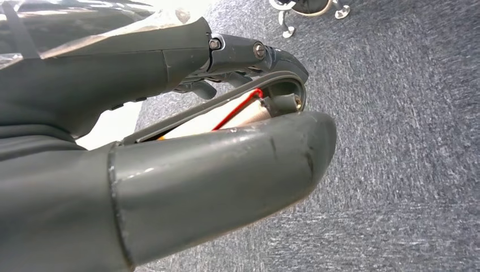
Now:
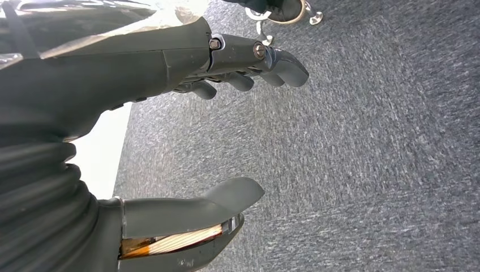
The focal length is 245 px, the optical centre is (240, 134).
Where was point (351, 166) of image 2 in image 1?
[363, 171]
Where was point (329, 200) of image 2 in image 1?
[338, 203]
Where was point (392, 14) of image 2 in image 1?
[426, 13]
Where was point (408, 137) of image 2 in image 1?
[428, 147]
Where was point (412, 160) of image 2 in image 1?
[430, 172]
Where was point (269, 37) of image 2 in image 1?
[291, 28]
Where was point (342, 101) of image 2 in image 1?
[361, 103]
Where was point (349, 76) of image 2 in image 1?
[371, 77]
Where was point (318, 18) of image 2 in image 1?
[344, 13]
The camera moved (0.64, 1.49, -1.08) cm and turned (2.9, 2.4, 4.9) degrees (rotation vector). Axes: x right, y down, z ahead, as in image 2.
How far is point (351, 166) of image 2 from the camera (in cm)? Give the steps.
Match in image 1: (363, 171)
Lens distortion: small
Without the rotation = (363, 171) rotated by (-2.9, -2.4, -4.9) degrees = (354, 173)
Shift in y = 173 - 166 = 7 px, too small to triangulate
Estimated depth ≈ 60.1 cm
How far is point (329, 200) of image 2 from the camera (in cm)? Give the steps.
Match in image 1: (338, 203)
Lens distortion: small
Without the rotation = (338, 203) rotated by (-2.9, -2.4, -4.9) degrees = (334, 207)
Shift in y = 207 - 200 = 7 px, too small to triangulate
Estimated depth ≈ 60.2 cm
